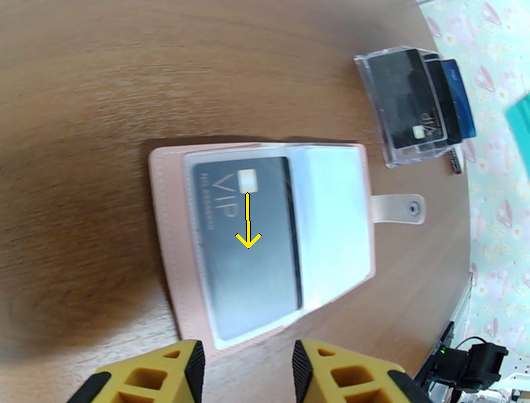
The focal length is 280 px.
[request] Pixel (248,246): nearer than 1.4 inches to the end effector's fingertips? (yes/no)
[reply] No.
